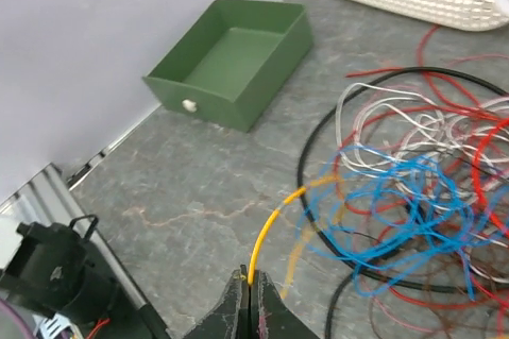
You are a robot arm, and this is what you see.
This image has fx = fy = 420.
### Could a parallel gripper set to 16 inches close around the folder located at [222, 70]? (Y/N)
I can't find the folder in this picture.

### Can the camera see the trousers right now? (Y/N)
N

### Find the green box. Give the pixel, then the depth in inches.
[233, 56], 27 inches

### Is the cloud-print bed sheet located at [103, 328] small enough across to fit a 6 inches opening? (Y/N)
I can't see the cloud-print bed sheet here.

